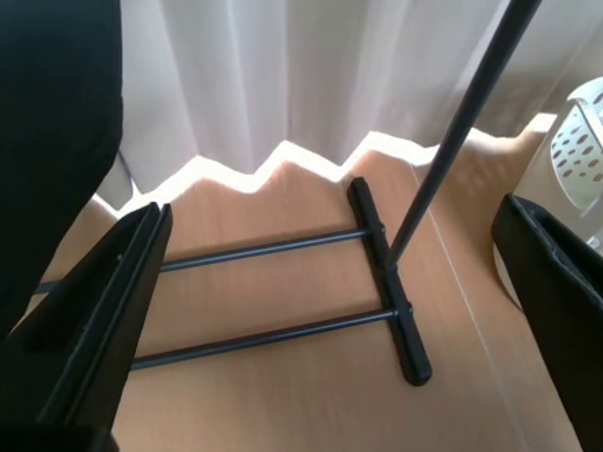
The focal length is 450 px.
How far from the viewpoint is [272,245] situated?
858 mm

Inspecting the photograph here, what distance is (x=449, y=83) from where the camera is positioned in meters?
0.787

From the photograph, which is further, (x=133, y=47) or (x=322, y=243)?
(x=322, y=243)

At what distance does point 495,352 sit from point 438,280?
157mm

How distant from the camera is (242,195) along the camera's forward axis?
0.929m

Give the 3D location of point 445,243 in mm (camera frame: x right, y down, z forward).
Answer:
(286, 35, 889)

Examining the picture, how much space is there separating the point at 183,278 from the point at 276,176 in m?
0.292

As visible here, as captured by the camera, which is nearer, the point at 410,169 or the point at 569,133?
the point at 569,133

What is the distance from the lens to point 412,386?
0.729 m

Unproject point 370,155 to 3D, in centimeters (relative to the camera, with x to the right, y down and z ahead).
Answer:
(15.3, -15.6, 100.2)

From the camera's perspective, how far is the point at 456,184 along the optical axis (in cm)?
97.5

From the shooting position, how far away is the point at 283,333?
0.769 m

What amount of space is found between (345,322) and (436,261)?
0.225 metres

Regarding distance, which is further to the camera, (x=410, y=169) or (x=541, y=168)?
(x=410, y=169)

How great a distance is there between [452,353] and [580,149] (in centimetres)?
38.0

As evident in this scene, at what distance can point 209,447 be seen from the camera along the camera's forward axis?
2.237ft

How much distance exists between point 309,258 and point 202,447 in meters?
0.371

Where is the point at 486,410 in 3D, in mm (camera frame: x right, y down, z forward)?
(297, 295, 709)

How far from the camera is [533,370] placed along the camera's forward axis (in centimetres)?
74.8

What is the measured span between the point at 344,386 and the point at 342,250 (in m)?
0.258

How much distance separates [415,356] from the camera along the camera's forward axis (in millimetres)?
738
